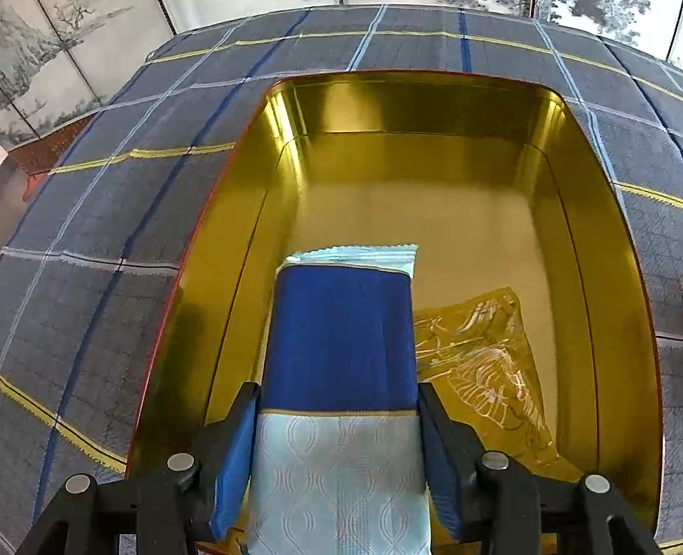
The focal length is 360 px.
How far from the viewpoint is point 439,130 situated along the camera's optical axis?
21.5 centimetres

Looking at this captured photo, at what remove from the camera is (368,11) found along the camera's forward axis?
38.0 centimetres

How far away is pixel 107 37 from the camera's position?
80.9 centimetres

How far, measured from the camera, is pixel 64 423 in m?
0.152

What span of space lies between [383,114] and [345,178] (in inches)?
2.00

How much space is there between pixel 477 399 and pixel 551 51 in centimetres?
38.6

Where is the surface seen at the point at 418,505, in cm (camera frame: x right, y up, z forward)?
(2.1, -6.2, 8.3)

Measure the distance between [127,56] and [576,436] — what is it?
138.4 cm

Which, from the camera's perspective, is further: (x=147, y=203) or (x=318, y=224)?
(x=147, y=203)

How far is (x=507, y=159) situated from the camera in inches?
8.06

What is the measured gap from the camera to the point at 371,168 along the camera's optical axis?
0.212 meters

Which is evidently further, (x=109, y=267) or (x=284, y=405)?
(x=109, y=267)

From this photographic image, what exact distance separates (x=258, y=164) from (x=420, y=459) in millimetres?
164

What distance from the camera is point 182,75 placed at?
0.351 metres

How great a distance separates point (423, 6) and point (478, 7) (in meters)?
0.489

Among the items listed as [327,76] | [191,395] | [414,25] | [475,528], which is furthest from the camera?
[414,25]

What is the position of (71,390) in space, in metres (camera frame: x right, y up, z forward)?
(-0.158, -0.064, 0.162)

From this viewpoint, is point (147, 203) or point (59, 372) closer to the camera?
point (59, 372)

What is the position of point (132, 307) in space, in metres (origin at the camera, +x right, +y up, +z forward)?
(-0.121, -0.016, 0.185)

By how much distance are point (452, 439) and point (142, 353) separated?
0.159 meters

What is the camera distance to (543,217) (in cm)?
18.0

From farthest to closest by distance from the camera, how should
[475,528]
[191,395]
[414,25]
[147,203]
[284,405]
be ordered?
[414,25], [147,203], [191,395], [284,405], [475,528]

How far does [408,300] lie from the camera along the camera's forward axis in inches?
4.82
